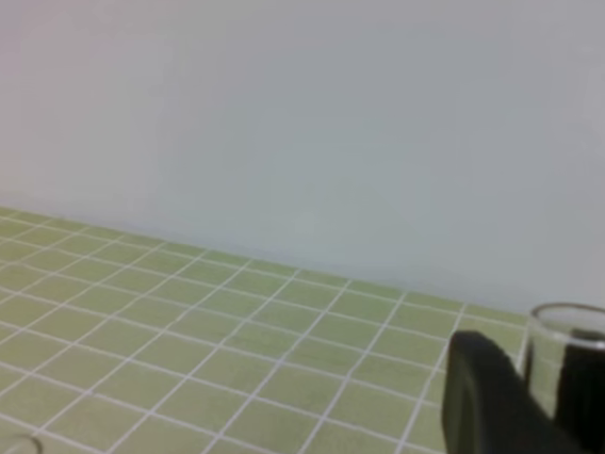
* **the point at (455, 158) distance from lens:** 0.495 m.
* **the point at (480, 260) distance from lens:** 0.515 m.
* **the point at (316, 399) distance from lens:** 0.399 m.
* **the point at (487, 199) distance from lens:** 0.497 m.
